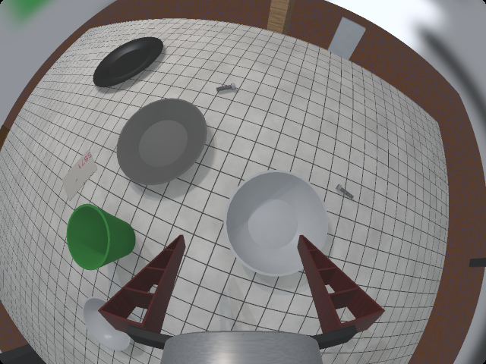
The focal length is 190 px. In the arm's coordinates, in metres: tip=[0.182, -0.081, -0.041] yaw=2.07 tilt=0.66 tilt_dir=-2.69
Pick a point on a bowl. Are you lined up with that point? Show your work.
Bowl: pixel (274, 221)
Going straight down, the gripper lands at: (239, 240)
Gap right in the picture ~ 0.045 m
Gap up in the picture ~ 0.023 m
Picture right, in the arm's axes = (cos(yaw), sin(yaw)) = (cos(2.07), sin(2.07)) = (-0.479, 0.878)
Picture up, in the arm's axes = (-sin(yaw), cos(yaw)) = (-0.878, -0.479)
Move = gap right * picture right + gap up * picture up = 0.045 * (-0.479, 0.878) + 0.023 * (-0.878, -0.479) = (-0.042, 0.028) m
New position = tip + move = (0.182, -0.081) + (-0.042, 0.028) = (0.140, -0.053) m
Distance to move = sqrt((-0.042)**2 + 0.028**2) = 0.050 m
Lined up (within 0.02 m)? 0.050 >= 0.02, so no
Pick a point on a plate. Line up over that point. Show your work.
Plate: pixel (161, 141)
Going straight down, the gripper lands at: (239, 240)
Gap right in the picture ~ -0.119 m
Gap up in the picture ~ 0.138 m
Picture right, in the arm's axes = (cos(yaw), sin(yaw)) = (cos(2.07), sin(2.07)) = (-0.479, 0.878)
Picture up, in the arm's axes = (-sin(yaw), cos(yaw)) = (-0.878, -0.479)
Move = gap right * picture right + gap up * picture up = -0.119 * (-0.479, 0.878) + 0.138 * (-0.878, -0.479) = (-0.064, -0.171) m
New position = tip + move = (0.182, -0.081) + (-0.064, -0.171) = (0.118, -0.252) m
Distance to move = sqrt((-0.064)**2 + (-0.171)**2) = 0.183 m
Lined up before the move (within 0.02 m)? 0.183 >= 0.02, so no
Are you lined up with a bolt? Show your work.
Bolt: pixel (344, 191)
Going straight down, the gripper lands at: (239, 240)
Gap right in the picture ~ 0.154 m
Gap up in the picture ~ 0.064 m
Picture right, in the arm's axes = (cos(yaw), sin(yaw)) = (cos(2.07), sin(2.07)) = (-0.479, 0.878)
Picture up, in the arm's axes = (-sin(yaw), cos(yaw)) = (-0.878, -0.479)
Move = gap right * picture right + gap up * picture up = 0.154 * (-0.479, 0.878) + 0.064 * (-0.878, -0.479) = (-0.130, 0.105) m
New position = tip + move = (0.182, -0.081) + (-0.130, 0.105) = (0.052, 0.024) m
Distance to move = sqrt((-0.130)**2 + 0.105**2) = 0.167 m
Lined up (within 0.02 m)? 0.167 >= 0.02, so no
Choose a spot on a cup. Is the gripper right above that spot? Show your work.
Cup: pixel (95, 237)
Going straight down, the gripper lands at: (239, 240)
Gap right in the picture ~ -0.197 m
Gap up in the picture ~ -0.012 m
Picture right, in the arm's axes = (cos(yaw), sin(yaw)) = (cos(2.07), sin(2.07)) = (-0.479, 0.878)
Picture up, in the arm's axes = (-sin(yaw), cos(yaw)) = (-0.878, -0.479)
Move = gap right * picture right + gap up * picture up = -0.197 * (-0.479, 0.878) + (-0.012) * (-0.878, -0.479) = (0.105, -0.167) m
New position = tip + move = (0.182, -0.081) + (0.105, -0.167) = (0.287, -0.248) m
Distance to move = sqrt(0.105**2 + (-0.167)**2) = 0.197 m
Lined up (within 0.02 m)? 0.197 >= 0.02, so no
